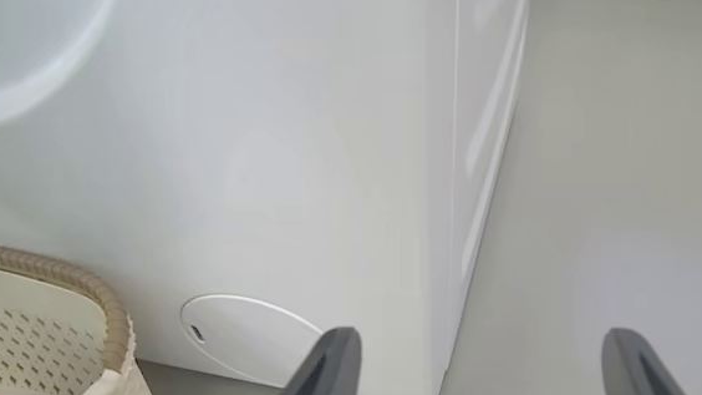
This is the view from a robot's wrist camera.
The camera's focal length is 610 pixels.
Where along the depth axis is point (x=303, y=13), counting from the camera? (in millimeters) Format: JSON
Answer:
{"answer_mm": 204}
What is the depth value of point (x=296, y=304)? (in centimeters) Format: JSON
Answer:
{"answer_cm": 32.8}
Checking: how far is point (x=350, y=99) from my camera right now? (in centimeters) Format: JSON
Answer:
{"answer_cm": 22.2}
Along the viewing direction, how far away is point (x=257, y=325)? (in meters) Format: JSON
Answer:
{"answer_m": 0.356}
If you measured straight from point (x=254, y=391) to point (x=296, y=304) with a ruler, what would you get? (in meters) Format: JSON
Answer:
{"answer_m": 0.139}
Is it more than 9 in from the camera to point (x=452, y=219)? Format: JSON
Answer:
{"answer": true}
